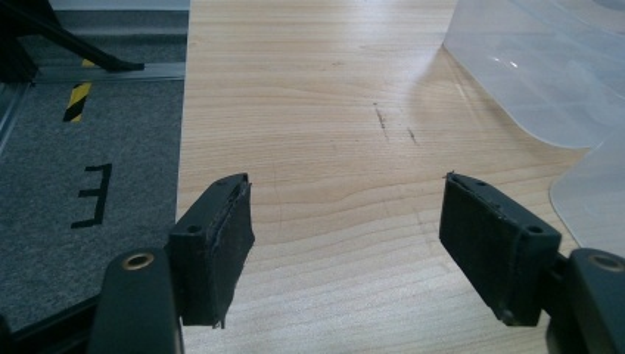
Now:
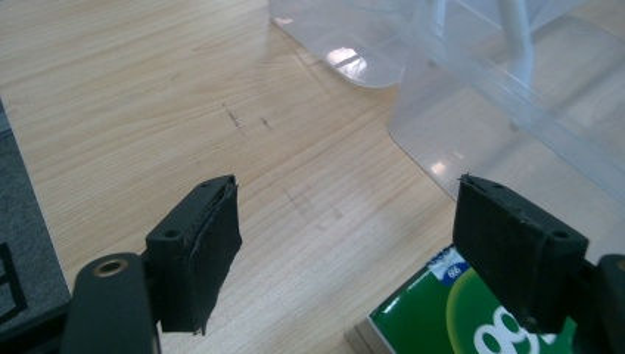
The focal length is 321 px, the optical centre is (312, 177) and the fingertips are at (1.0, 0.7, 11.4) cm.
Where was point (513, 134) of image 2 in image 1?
out of view
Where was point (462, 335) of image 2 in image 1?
out of view
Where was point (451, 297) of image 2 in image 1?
out of view
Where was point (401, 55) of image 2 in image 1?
[592, 127]
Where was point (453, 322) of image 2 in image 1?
out of view
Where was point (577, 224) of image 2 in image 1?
out of view
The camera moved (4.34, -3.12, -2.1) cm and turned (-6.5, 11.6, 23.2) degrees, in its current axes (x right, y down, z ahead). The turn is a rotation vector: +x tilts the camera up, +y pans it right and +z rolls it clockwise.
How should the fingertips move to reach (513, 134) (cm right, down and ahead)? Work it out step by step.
Match in image 1: out of view, so can't triangulate
Depth: about 17.7 cm
Right of the camera = (x - centre x) * depth / focal length = (513 - 312) * 17.7 / 321 = 11.1 cm
Down from the camera = (y - centre y) * depth / focal length = (134 - 177) * 17.7 / 321 = -2.4 cm
From the fingertips = (right, down, depth) - fingertips = (11.1, -2.4, 17.7) - (1.0, 0.7, 11.4) = (10.1, -3.1, 6.3) cm
If I closed now, would that point be between the fingertips? no
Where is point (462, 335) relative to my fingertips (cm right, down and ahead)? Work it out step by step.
Match in image 1: out of view, so can't triangulate
Depth: about 12.1 cm
Right of the camera = (x - centre x) * depth / focal length = (462 - 312) * 12.1 / 321 = 5.7 cm
Down from the camera = (y - centre y) * depth / focal length = (335 - 177) * 12.1 / 321 = 6.0 cm
From the fingertips = (right, down, depth) - fingertips = (5.7, 6.0, 12.1) - (1.0, 0.7, 11.4) = (4.7, 5.3, 0.7) cm
If I closed now, would that point be between the fingertips? no
